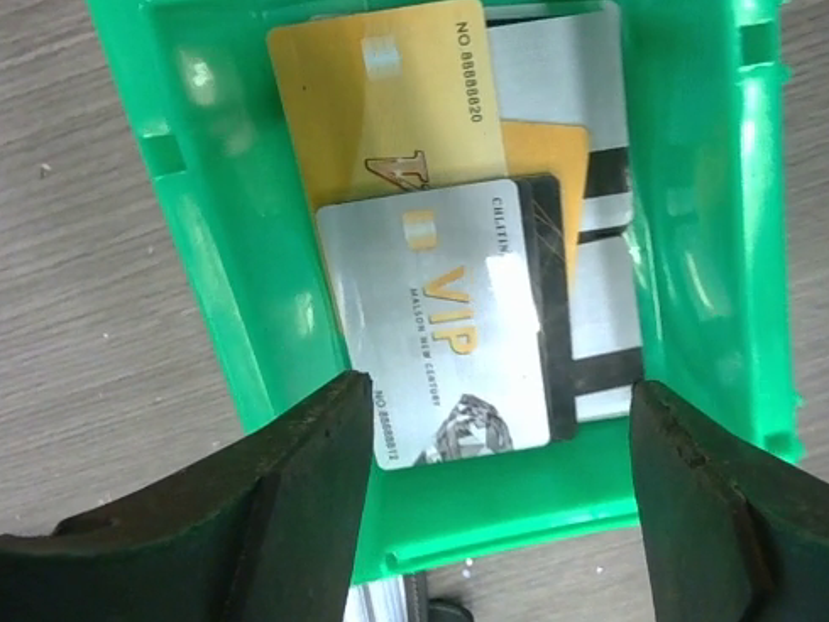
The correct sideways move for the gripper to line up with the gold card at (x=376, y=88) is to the left.
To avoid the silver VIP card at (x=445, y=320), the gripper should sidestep right.
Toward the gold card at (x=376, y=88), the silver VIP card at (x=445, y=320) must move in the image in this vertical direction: up.
